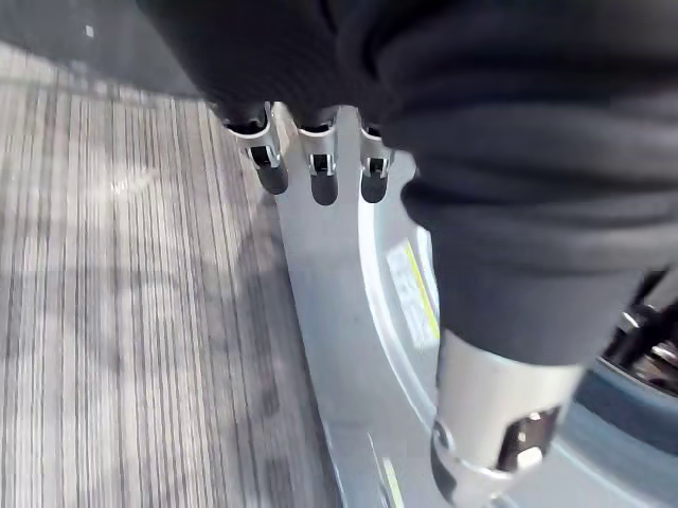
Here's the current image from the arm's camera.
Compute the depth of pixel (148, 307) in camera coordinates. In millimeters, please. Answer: 365 millimeters.
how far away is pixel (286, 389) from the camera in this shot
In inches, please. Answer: Pixel (286, 389) sits about 16.1 inches away.
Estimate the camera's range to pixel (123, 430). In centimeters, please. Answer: Roughly 31.4 centimeters.
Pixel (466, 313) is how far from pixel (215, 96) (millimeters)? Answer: About 88 millimeters apart.
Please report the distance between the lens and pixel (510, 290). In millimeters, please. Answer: I'd say 50 millimeters.
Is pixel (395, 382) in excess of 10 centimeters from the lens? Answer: yes
